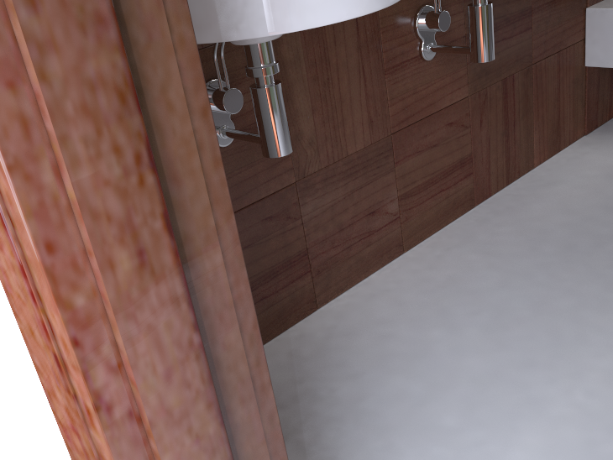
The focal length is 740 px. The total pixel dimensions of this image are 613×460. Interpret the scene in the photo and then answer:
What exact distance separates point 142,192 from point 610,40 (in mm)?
2099

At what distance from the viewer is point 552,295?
1.61m

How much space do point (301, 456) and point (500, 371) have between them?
42 centimetres

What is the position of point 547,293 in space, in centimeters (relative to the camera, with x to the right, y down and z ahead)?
(53, 14, 162)

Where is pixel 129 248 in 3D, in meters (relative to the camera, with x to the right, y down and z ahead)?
(-0.12, 0.01, 0.51)

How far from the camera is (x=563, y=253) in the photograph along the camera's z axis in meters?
1.77

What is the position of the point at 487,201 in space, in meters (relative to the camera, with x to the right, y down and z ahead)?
(0.51, -0.08, 2.10)

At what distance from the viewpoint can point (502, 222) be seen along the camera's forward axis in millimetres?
1973

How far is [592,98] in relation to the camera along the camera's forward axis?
2.42 metres

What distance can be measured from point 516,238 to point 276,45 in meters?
0.81

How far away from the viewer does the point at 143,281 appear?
0.52 m

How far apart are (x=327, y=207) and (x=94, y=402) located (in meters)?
1.16

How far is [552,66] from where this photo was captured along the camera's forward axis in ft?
7.26

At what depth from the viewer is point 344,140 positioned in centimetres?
166

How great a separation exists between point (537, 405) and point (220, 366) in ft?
2.77

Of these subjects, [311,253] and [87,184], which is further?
[311,253]

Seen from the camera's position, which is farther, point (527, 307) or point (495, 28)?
point (495, 28)

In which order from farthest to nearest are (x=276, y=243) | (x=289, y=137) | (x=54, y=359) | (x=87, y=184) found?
1. (x=276, y=243)
2. (x=289, y=137)
3. (x=54, y=359)
4. (x=87, y=184)

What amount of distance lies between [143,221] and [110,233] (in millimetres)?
25

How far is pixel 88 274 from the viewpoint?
1.66 feet

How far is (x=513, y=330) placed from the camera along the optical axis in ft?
4.97

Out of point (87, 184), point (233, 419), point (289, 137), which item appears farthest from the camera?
point (289, 137)
